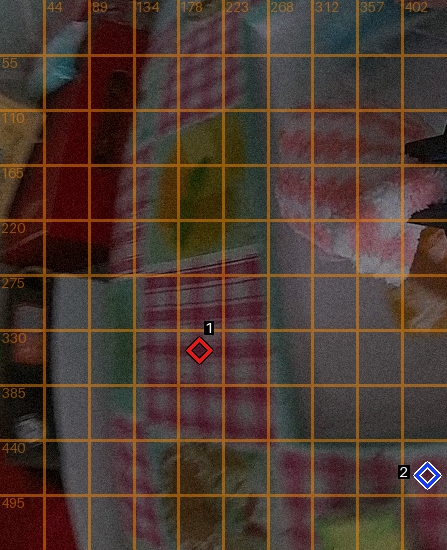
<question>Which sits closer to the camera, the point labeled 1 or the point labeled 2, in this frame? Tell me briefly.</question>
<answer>Looks like the point labeled 2.</answer>
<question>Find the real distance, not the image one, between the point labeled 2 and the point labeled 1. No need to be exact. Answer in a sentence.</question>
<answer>The distance is about 0.16 m.</answer>
